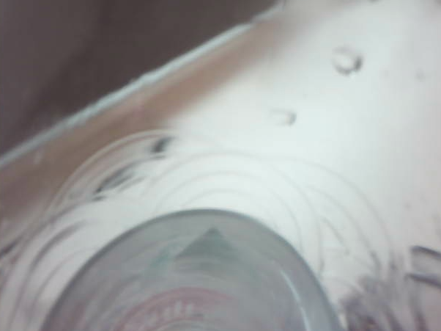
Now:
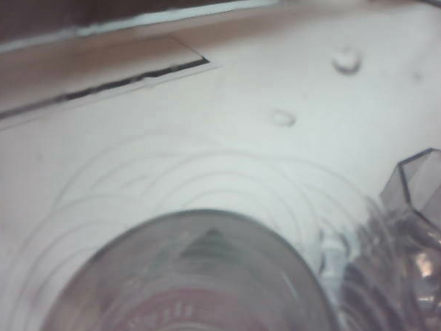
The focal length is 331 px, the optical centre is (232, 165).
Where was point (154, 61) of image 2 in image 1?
[129, 145]
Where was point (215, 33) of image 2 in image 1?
[184, 89]
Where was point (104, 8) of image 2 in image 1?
[70, 103]
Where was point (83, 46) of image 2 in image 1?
[60, 147]
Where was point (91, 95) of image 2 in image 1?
[75, 209]
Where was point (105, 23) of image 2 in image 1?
[76, 115]
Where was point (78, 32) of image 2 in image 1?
[53, 132]
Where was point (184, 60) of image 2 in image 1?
[157, 135]
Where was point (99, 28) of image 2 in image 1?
[71, 121]
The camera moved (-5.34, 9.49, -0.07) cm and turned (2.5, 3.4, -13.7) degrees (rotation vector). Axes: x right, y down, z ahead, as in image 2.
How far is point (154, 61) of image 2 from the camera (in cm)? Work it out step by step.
Match in image 1: (129, 145)
Lens distortion: small
Corrected for the turn = (129, 145) rotated by (-2.5, -3.4, 13.7) degrees = (114, 133)
Shift in y = 133 - 61 = 72 px
Pixels from centre = 133 - 165 = -32 px
Depth = (focal length * move down - pixels from centre * move ahead) / shift = (331 * 9.49 - (-32) * (-0.07)) / 72 = (3141.19 - 2.24) / 72 = 3138.95 / 72 = 43.6 cm
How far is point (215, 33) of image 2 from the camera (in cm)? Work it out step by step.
Match in image 1: (184, 89)
Lens distortion: small
Corrected for the turn = (184, 89) rotated by (-2.5, -3.4, 13.7) degrees = (182, 92)
Shift in y = 92 - 33 = 59 px
Pixels from centre = 92 - 165 = -73 px
Depth = (focal length * move down - pixels from centre * move ahead) / shift = (331 * 9.49 - (-73) * (-0.07)) / 59 = (3141.19 - 5.11) / 59 = 3136.08 / 59 = 53.2 cm
